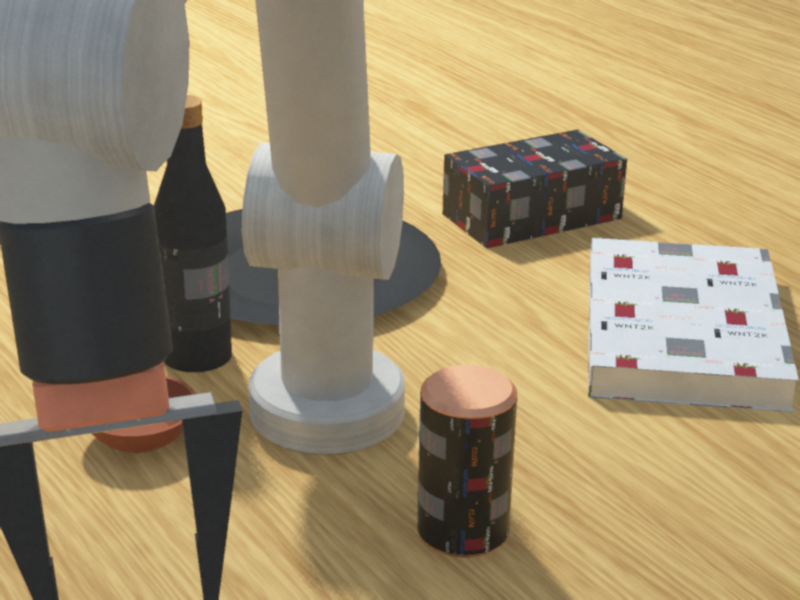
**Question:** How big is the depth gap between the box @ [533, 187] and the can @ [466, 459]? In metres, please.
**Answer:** By about 0.47 m.

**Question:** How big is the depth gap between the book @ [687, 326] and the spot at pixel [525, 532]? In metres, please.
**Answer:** By about 0.21 m.

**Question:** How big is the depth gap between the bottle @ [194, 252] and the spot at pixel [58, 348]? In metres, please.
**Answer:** By about 0.51 m.

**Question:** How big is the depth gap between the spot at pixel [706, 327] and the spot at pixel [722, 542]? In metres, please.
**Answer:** By about 0.22 m.

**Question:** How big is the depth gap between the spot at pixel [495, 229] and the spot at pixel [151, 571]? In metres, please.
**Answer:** By about 0.45 m.

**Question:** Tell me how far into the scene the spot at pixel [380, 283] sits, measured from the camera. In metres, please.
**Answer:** Estimated at 1.40 m.

